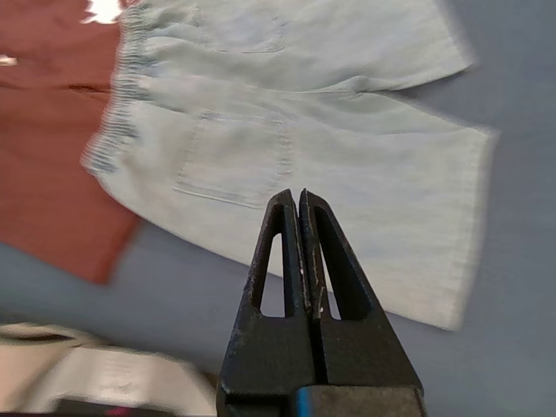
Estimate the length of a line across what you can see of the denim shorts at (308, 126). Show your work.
Actual size ≈ 55.2 cm
Edge pixels: (115, 72), (485, 177)
Size in pixels = sqrt((485 - 115)^2 + (177 - 72)^2) = 385 px
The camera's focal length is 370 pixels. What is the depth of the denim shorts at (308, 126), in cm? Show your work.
Depth = focal length * actual size / size in pixels = 370 * 55.2 / 385 = 53.0 cm
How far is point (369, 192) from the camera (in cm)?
50.2
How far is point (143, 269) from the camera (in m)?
0.499
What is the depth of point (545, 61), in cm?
52.4
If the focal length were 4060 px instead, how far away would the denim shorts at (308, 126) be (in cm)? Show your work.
Depth = focal length * actual size / size in pixels = 4060 * 55.2 / 385 = 582.1 cm
